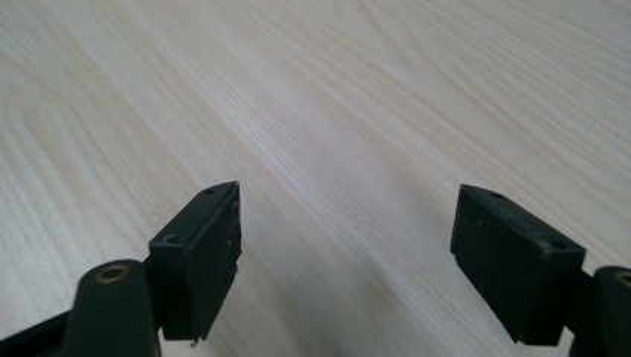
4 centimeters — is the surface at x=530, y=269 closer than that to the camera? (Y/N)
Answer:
N
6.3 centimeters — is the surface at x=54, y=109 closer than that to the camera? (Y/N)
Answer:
N
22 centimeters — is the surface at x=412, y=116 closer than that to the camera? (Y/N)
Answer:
Y
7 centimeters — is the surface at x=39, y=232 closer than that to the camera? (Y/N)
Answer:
N
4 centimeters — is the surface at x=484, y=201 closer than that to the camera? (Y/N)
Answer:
N
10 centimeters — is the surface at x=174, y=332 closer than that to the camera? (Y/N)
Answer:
Y
